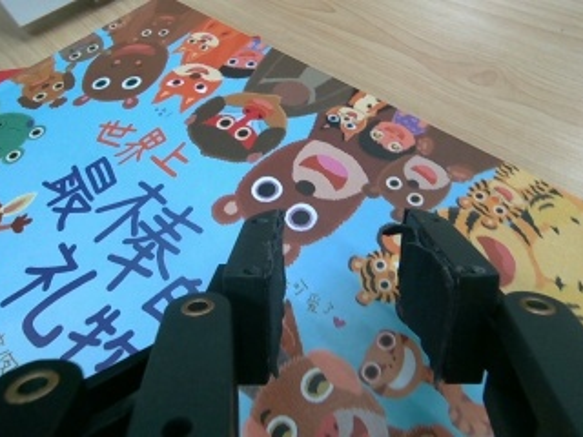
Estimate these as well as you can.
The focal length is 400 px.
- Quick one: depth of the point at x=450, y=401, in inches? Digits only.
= 3.9
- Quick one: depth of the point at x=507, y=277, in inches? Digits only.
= 4.5
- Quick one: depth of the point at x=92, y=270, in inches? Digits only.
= 5.3
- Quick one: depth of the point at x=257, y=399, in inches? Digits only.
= 4.2
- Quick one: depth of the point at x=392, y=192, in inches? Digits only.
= 5.4
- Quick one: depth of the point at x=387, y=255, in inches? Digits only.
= 4.9
